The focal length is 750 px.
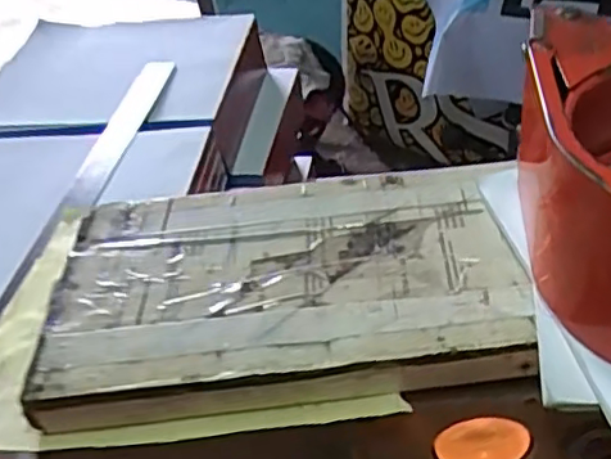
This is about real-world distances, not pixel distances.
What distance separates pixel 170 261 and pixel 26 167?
32.8 centimetres

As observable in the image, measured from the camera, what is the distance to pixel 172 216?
0.31 metres

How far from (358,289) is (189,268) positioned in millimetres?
67

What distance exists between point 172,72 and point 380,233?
39.8cm

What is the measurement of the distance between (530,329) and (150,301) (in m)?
0.13

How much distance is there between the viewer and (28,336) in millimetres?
301

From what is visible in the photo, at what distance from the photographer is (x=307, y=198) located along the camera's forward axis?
313 mm

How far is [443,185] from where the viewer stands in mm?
303

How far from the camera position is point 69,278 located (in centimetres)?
29.1

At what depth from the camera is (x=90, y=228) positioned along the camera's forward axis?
317 millimetres

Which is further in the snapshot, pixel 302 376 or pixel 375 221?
pixel 375 221

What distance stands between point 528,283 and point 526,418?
0.169 ft

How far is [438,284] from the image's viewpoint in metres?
0.26

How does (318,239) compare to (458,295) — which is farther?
(318,239)

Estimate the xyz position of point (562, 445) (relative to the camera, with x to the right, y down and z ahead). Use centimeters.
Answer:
(9.7, 8.2, 27.2)

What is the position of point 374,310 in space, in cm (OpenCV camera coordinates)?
(2.4, 2.8, 25.5)

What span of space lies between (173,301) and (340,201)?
3.07 inches

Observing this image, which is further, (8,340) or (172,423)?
(8,340)

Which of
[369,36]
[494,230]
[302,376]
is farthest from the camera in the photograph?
[369,36]

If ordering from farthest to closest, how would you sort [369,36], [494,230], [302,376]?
1. [369,36]
2. [494,230]
3. [302,376]

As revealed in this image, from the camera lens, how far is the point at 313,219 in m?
0.30

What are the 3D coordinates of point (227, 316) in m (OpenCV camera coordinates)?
(-0.027, 0.030, 0.265)

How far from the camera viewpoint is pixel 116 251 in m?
0.30
